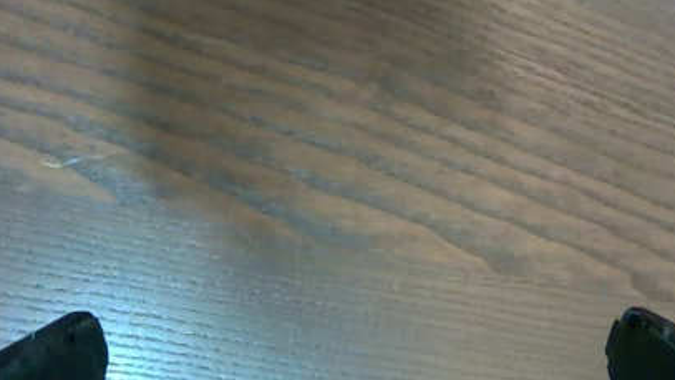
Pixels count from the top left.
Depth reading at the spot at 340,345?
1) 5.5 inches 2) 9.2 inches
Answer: 2
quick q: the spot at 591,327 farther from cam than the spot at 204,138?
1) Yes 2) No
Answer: 1
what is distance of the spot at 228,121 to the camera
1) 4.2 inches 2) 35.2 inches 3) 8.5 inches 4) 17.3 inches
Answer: 3
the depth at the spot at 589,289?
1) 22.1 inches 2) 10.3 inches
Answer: 2
